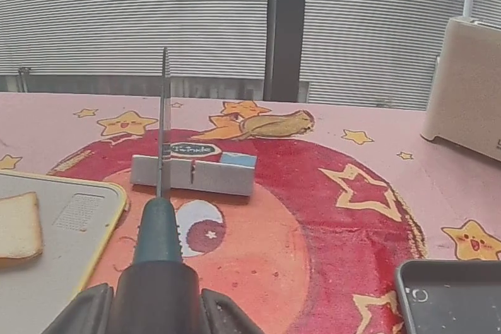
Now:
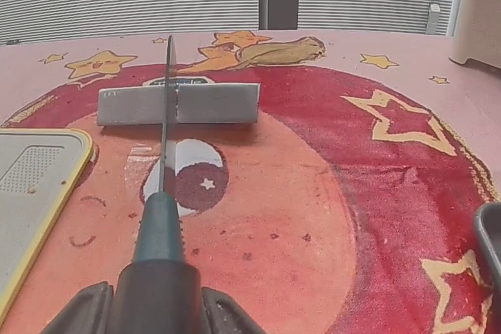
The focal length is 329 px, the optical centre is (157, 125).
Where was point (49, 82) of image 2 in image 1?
[84, 136]
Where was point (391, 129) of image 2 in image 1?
[353, 198]
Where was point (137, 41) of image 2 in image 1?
[156, 101]
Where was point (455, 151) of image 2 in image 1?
[401, 218]
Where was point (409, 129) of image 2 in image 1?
[368, 199]
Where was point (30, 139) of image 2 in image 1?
[75, 187]
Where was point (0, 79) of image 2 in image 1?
[40, 127]
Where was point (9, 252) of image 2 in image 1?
[70, 272]
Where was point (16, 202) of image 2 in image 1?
[71, 237]
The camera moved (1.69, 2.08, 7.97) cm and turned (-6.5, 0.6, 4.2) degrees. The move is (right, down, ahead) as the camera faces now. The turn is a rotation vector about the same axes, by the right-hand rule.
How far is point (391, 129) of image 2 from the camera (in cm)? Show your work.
Same point in image 1: (353, 198)
Lens distortion: too large to triangulate
Depth ≈ 20.7 cm
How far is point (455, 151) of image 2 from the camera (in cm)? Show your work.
Same point in image 1: (401, 218)
Lens distortion: too large to triangulate
Depth ≈ 17.5 cm
